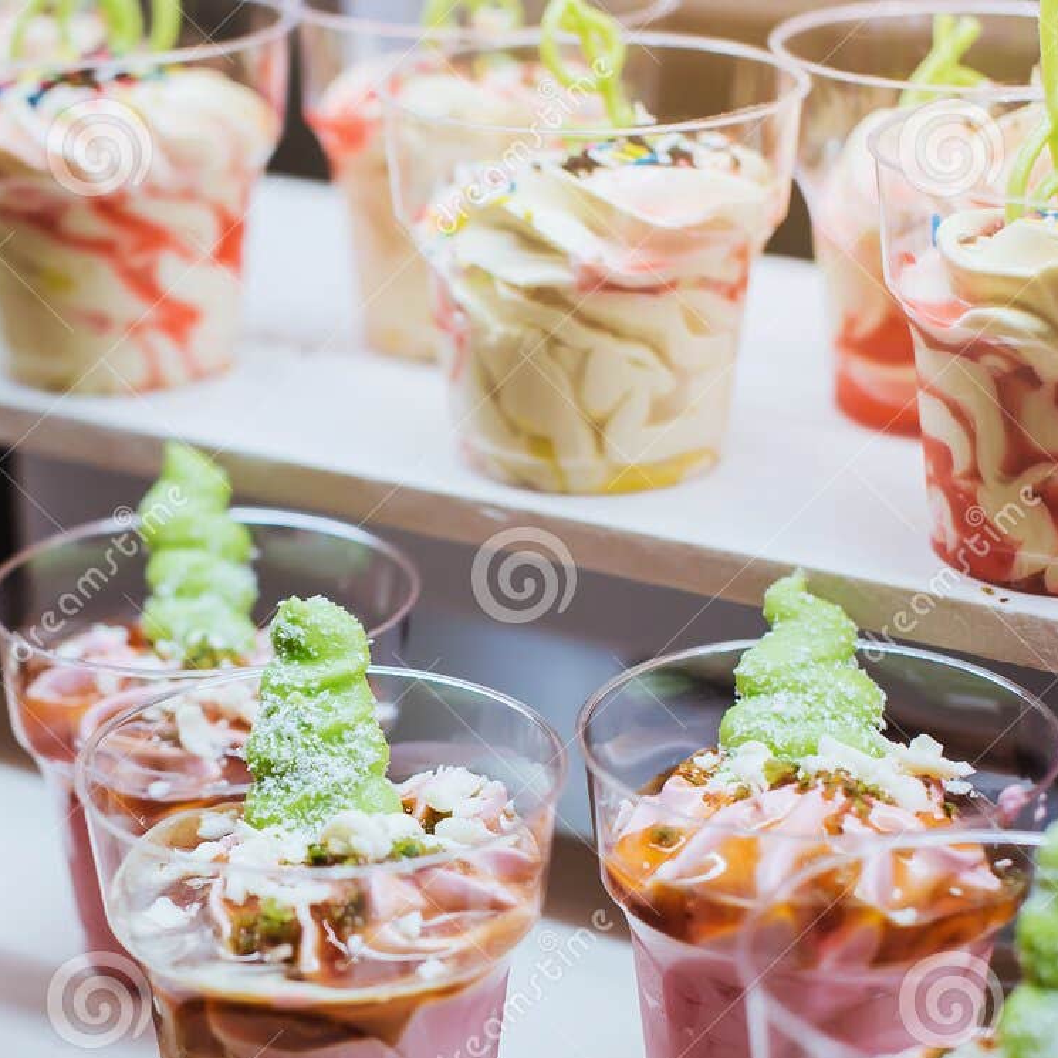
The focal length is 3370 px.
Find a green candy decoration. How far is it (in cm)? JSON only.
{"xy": [318, 726], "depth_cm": 60.3}
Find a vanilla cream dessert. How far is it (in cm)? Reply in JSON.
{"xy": [114, 215], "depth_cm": 70.7}
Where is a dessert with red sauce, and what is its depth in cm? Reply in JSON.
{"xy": [327, 919], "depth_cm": 58.3}
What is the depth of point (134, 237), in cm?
71.1
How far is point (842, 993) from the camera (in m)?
0.573
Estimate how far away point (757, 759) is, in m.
0.605
